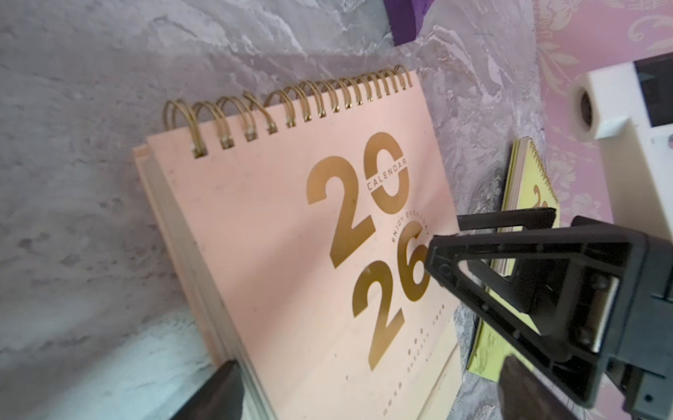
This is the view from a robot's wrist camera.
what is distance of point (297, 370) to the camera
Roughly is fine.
4 inches
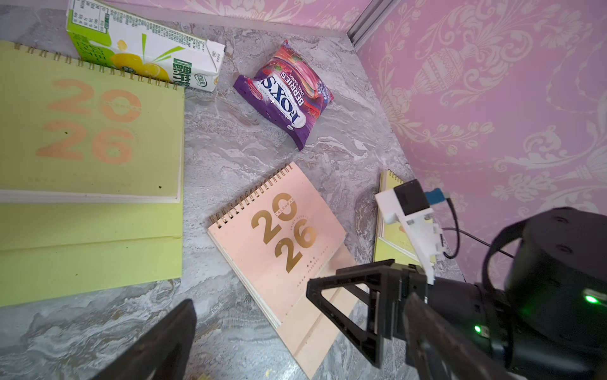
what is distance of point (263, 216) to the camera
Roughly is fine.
11 inches
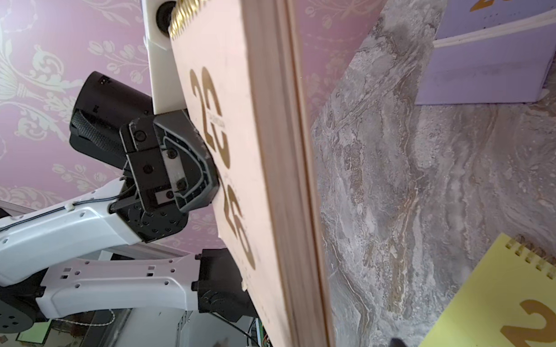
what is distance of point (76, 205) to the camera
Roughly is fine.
14 inches
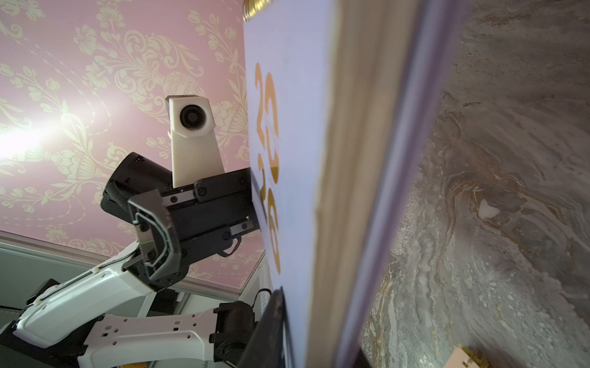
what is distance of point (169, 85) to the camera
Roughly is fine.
20 inches
